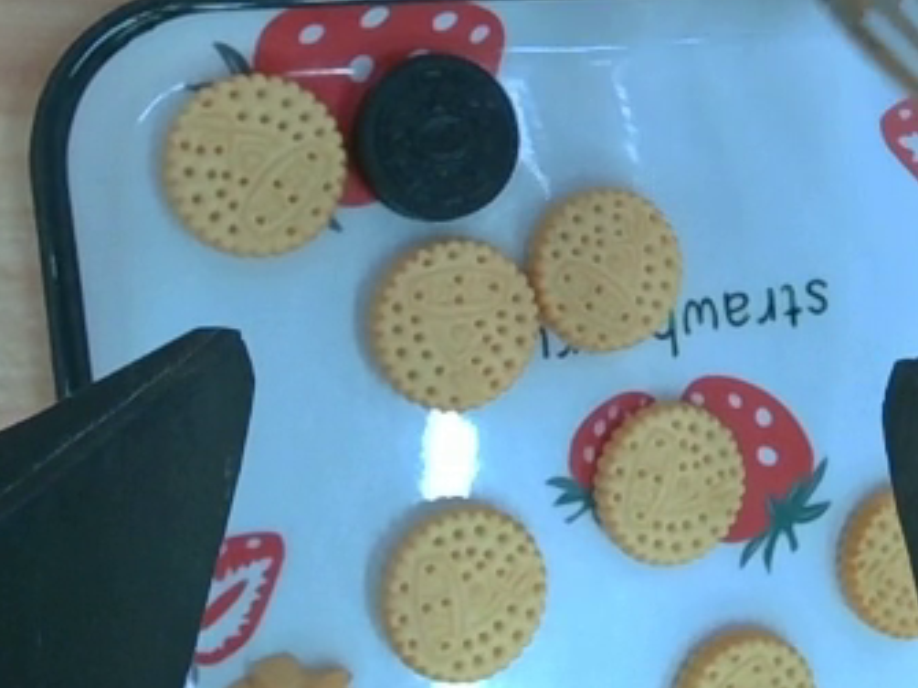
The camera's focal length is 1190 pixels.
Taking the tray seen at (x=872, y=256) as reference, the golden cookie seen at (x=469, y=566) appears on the left side in the photo.
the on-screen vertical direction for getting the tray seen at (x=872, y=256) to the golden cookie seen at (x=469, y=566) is down
